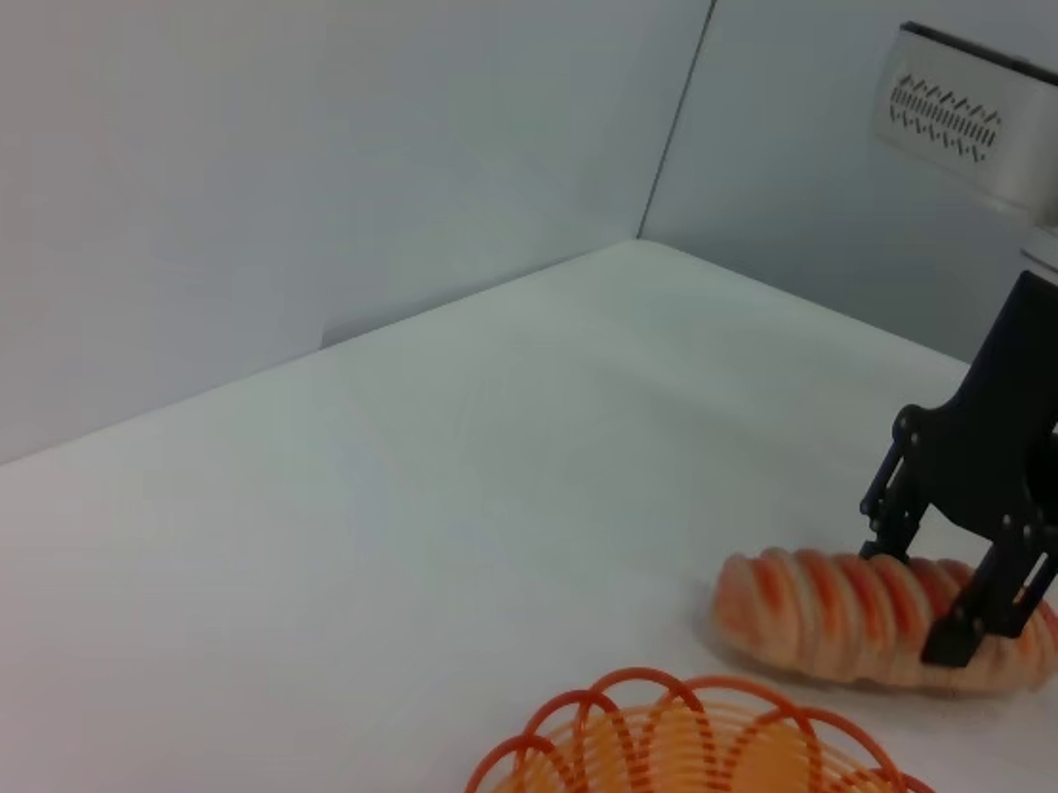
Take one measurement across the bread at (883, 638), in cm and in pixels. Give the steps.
Physical span ≈ 4.8 cm
Edge pixels: (880, 687), (890, 558)
Apparent span = sqrt((890 - 880)^2 + (687 - 558)^2) = 129 px
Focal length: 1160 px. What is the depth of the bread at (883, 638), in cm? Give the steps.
Depth = focal length * physical span / apparent span = 1160 * 4.8 / 129 = 43.2 cm
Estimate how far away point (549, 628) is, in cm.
45.0
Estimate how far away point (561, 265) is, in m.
0.82
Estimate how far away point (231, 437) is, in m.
0.53
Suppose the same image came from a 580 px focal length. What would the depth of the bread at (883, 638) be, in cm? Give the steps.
Depth = focal length * physical span / apparent span = 580 * 4.8 / 129 = 21.6 cm
